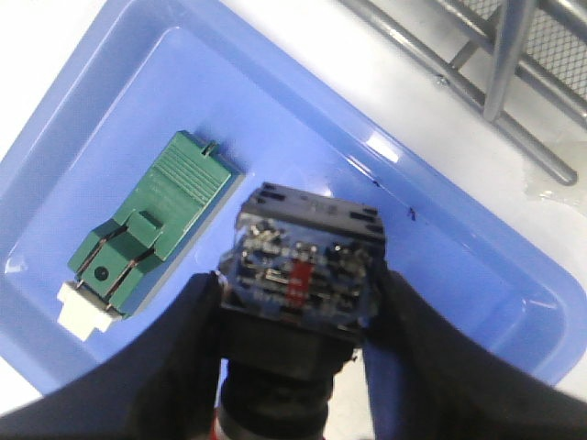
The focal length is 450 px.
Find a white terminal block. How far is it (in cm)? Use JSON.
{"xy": [84, 313], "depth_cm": 26.9}
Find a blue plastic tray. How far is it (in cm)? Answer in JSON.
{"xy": [158, 69], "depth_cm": 29.4}
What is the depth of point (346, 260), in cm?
10.5
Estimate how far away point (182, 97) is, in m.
0.293
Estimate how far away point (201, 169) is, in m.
0.263
